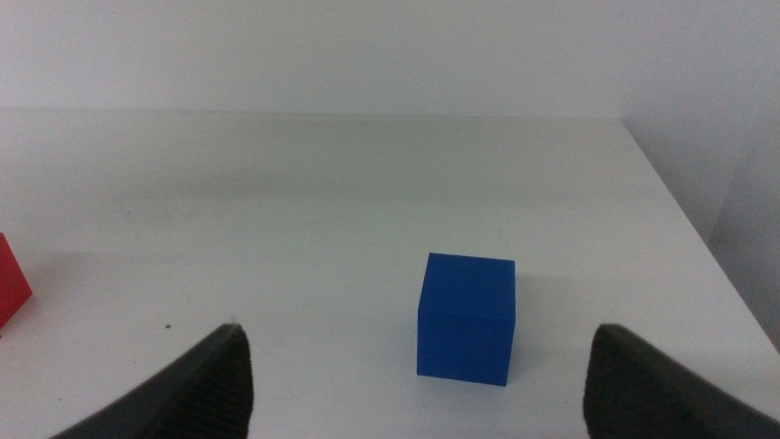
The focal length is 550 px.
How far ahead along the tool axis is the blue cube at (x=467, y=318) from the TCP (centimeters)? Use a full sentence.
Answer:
Only counting the approach direction, the blue cube at (x=467, y=318) is forward of the fingertip plane by 14.4 centimeters.
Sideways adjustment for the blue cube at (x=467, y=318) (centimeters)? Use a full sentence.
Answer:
The sideways correction needed to align the end effector with the blue cube at (x=467, y=318) is 3.2 centimeters to the right.
